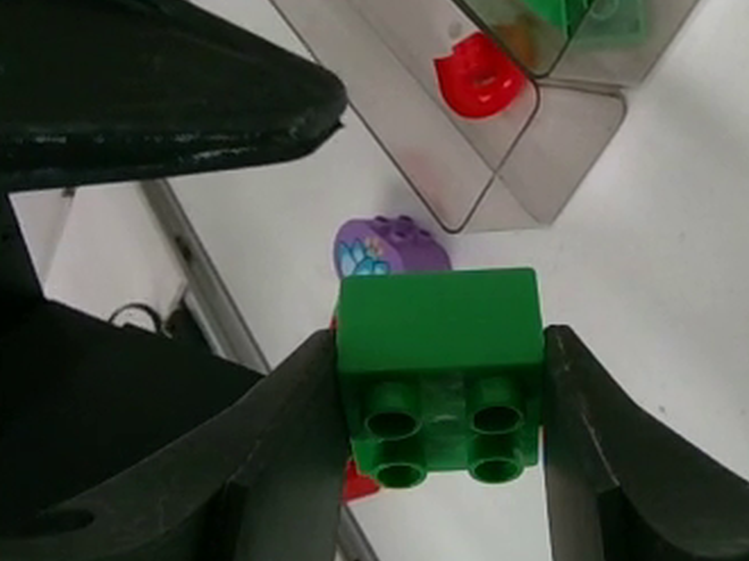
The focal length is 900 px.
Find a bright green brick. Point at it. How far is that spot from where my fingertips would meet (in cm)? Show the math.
Where the fingertips would meet: at (447, 347), depth ≈ 14.9 cm
Bright green brick: at (441, 373), depth ≈ 13.6 cm
Forward = object depth - fingertip depth = 13.6 - 14.9 = -1.3 cm
Right of the fingertips ≈ -0.1 cm
Down from the fingertips ≈ 0.2 cm
Distance = √(forward² + right² + down²) = √((-1.3)² + (-0.1)² + 0.2²) = 1.3 cm
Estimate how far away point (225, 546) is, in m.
0.074
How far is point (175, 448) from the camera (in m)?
0.095
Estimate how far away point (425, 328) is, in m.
0.141
